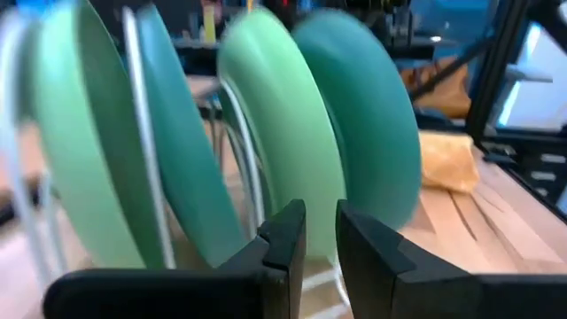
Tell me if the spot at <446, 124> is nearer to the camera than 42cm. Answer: nope
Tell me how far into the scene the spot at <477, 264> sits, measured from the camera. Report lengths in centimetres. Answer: 31.0cm
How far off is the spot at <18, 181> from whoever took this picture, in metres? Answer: 0.159m
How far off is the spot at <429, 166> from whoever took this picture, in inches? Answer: 18.0in
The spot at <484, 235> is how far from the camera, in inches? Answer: 13.9in
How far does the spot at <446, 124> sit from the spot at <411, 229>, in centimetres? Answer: 41.1cm
